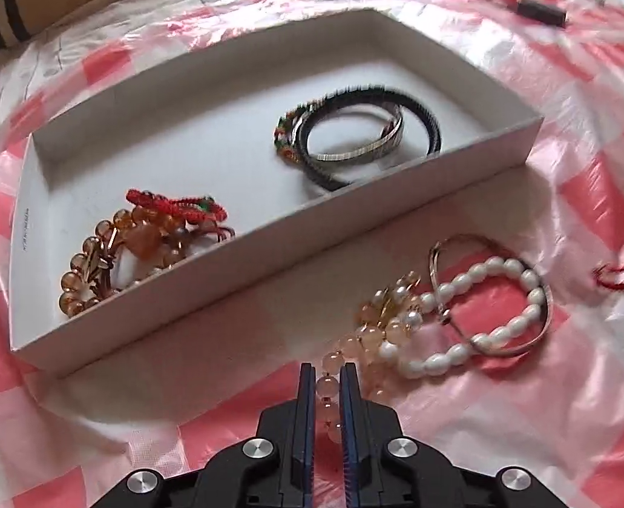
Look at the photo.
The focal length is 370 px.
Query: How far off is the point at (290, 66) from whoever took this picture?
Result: 266 mm
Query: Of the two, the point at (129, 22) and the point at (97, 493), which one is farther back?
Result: the point at (129, 22)
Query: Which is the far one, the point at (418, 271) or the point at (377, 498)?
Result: the point at (418, 271)
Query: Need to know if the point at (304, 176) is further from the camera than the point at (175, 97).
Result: no
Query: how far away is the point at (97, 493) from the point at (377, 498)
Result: 116 mm
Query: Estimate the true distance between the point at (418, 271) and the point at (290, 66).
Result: 198 mm
